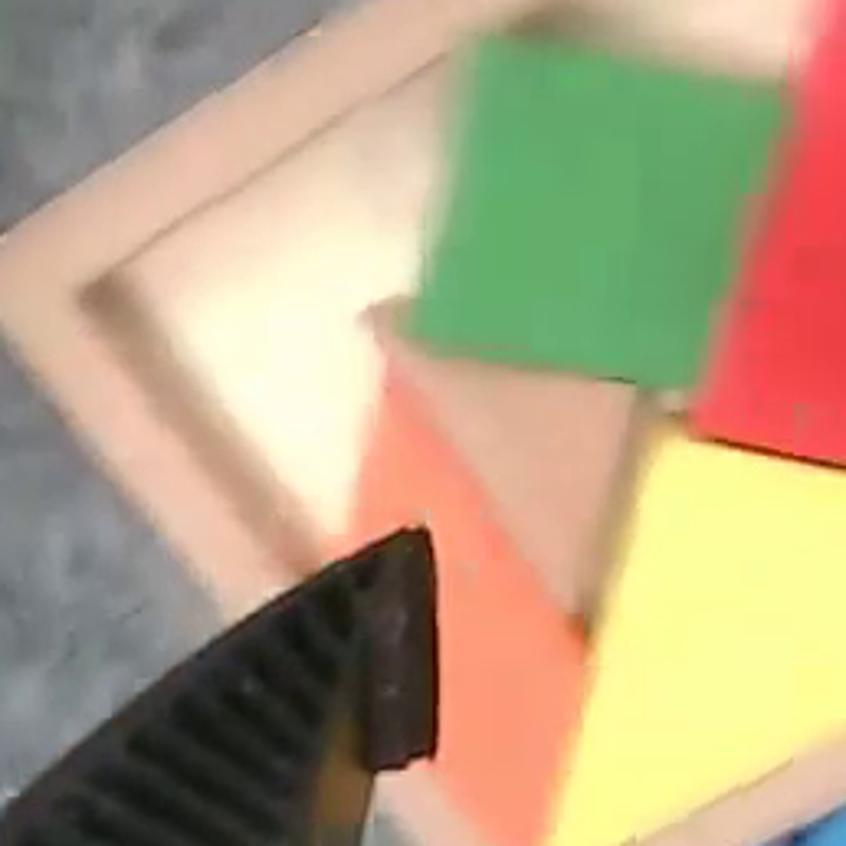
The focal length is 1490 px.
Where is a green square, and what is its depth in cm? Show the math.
Location: (608, 172)
Edge pixels: (562, 368), (633, 61)
Apparent span = sqrt((633 - 562)**2 + (368 - 61)**2) = 315 px
Actual span ~ 3.7 cm
Depth = focal length * actual span / apparent span = 1490 * 3.7 / 315 = 17.5 cm
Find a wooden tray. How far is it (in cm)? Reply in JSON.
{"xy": [185, 300], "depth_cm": 18.2}
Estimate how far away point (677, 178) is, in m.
0.169
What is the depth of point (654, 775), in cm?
19.5
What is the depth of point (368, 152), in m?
0.176
